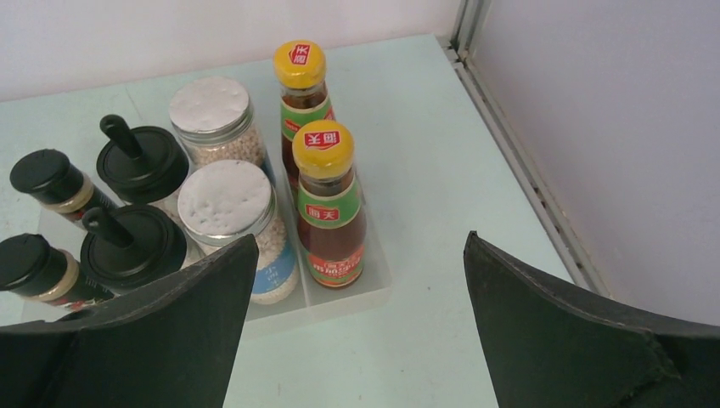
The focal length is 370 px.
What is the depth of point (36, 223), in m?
0.378
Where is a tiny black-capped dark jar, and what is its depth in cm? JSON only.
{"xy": [138, 248], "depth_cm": 24.4}
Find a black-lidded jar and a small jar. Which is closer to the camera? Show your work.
Black-lidded jar: at (41, 274), depth ≈ 24.9 cm
Small jar: at (228, 201), depth ≈ 22.1 cm
Depths: 22.1 < 24.9
Answer: small jar
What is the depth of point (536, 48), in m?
0.431
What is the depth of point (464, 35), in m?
0.549
